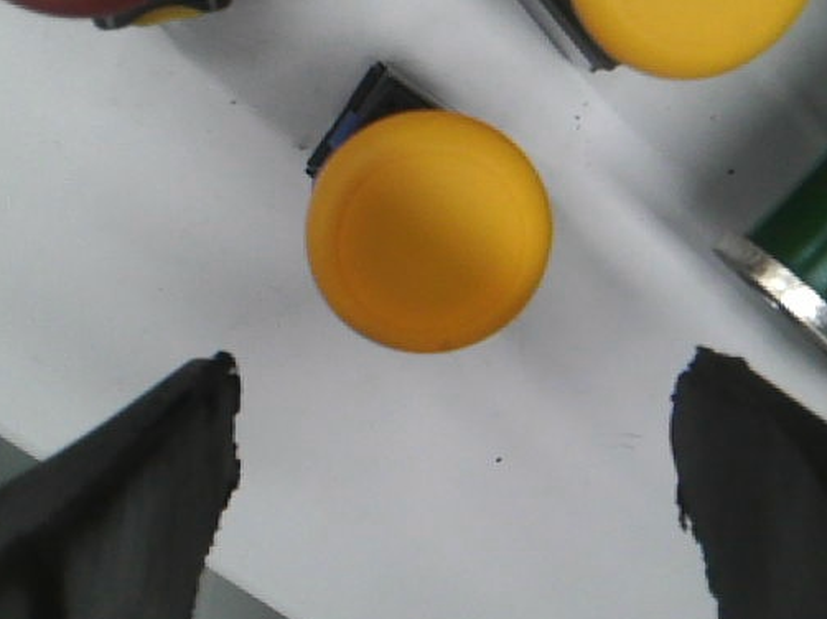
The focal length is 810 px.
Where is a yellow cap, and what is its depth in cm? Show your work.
Pixel: (429, 221)
Edge pixels: (307, 231), (551, 231)
Size in the image = 551 - 307 = 244 px
Physical size ~ 3.8 cm
Distance from the camera = focal length * physical size / size in the image = 810 * 3.8 / 244 = 12.6 cm
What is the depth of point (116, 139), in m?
0.19
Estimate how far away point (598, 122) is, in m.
0.20
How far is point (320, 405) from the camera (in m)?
0.21
